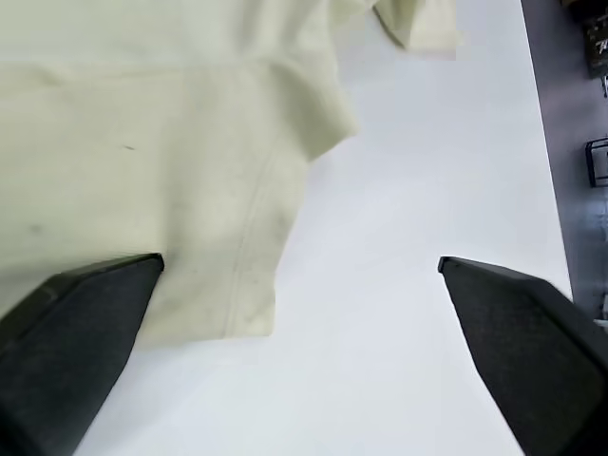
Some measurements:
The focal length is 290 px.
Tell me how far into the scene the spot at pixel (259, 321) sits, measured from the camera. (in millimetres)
That's 119 millimetres.

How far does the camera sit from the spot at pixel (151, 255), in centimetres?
Close to 8.4 centimetres.

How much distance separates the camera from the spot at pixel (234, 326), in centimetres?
The spot at pixel (234, 326) sits about 11.2 centimetres away.

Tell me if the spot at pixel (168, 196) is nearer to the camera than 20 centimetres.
Yes

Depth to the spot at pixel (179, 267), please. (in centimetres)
The spot at pixel (179, 267) sits about 9.8 centimetres away.

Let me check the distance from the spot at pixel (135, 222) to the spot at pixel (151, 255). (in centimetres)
Straight line: 1.8 centimetres.

